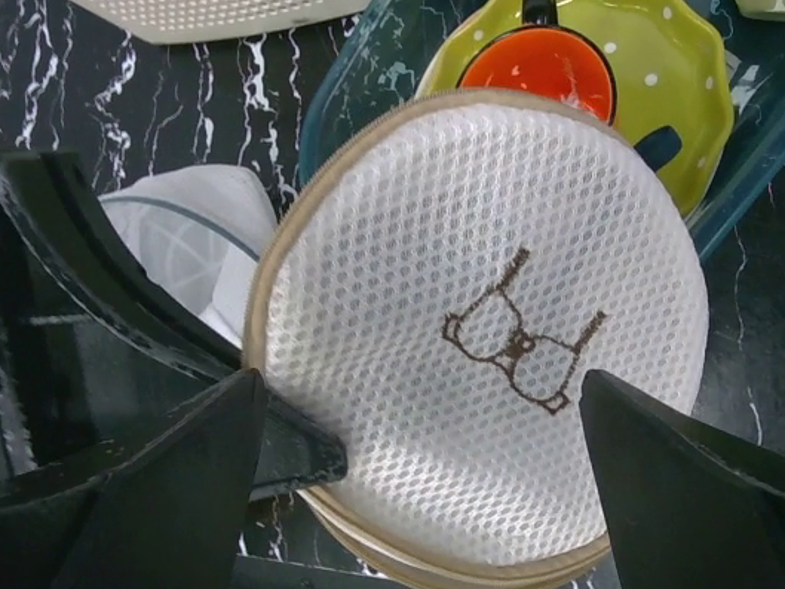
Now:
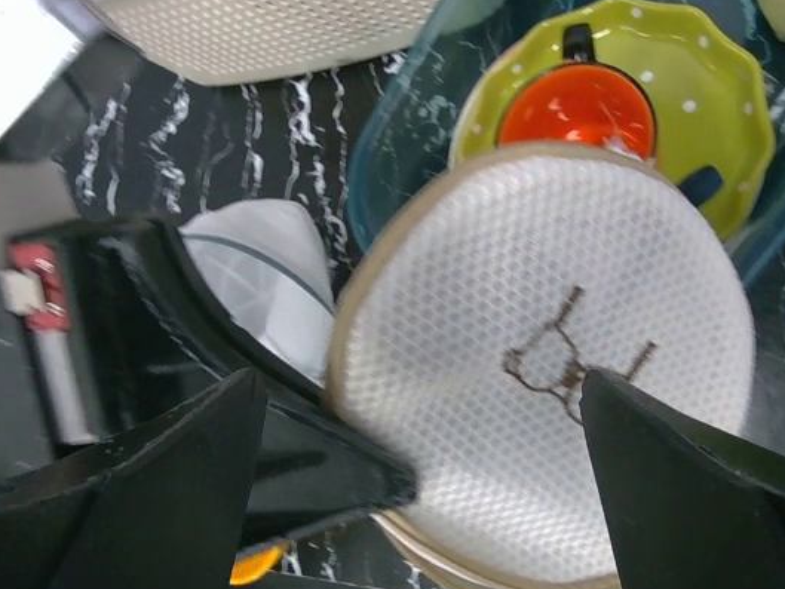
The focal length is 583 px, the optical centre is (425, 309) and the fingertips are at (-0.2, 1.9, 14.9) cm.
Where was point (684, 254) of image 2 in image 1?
[639, 219]
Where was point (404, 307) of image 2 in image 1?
[333, 264]
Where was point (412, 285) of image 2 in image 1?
[343, 239]
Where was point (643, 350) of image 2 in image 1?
[593, 321]
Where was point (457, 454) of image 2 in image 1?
[391, 427]
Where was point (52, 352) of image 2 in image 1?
out of view
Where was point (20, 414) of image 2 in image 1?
out of view
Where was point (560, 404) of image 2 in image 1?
[503, 375]
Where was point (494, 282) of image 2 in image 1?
[434, 240]
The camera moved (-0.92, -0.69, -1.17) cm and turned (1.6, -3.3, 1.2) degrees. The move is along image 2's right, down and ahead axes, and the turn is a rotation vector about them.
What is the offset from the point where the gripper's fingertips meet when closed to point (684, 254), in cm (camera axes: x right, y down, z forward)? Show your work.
Match in image 1: (639, 219)
Lens distortion: small
Without the rotation = (639, 219) rotated by (-1.6, 3.3, -1.2) degrees = (675, 229)
Disparity in y = 229 - 254 = -25 px
Pixels from centre = 229 - 309 = -80 px
Depth = (focal length * move down - pixels from centre * move ahead) / disparity = (583 * (-0.69) - (-80) * (-1.17)) / (-25) = (-402.27 - 93.6) / (-25) = -495.87 / (-25) = 19.8 cm
Right of the camera = (x - centre x) * depth / focal length = (684 - 425) * 19.8 / 583 = 8.8 cm
Down from the camera = (y - centre y) * depth / focal length = (254 - 309) * 19.8 / 583 = -1.9 cm
From the fingertips = (right, down, depth) - fingertips = (8.8, -1.9, 19.8) - (-0.2, 1.9, 14.9) = (9.0, -3.8, 4.9) cm
Would the fingertips close on that exact spot? no
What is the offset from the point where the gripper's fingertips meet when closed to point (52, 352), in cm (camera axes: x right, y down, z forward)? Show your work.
Match in image 1: out of view, so can't triangulate
Estimated depth ~ 13.4 cm
Right of the camera = (x - centre x) * depth / focal length = (52 - 425) * 13.4 / 583 = -8.6 cm
Down from the camera = (y - centre y) * depth / focal length = (352 - 309) * 13.4 / 583 = 1.0 cm
From the fingertips = (right, down, depth) - fingertips = (-8.6, 1.0, 13.4) - (-0.2, 1.9, 14.9) = (-8.4, -0.9, -1.5) cm
Would the fingertips close on that exact spot? no
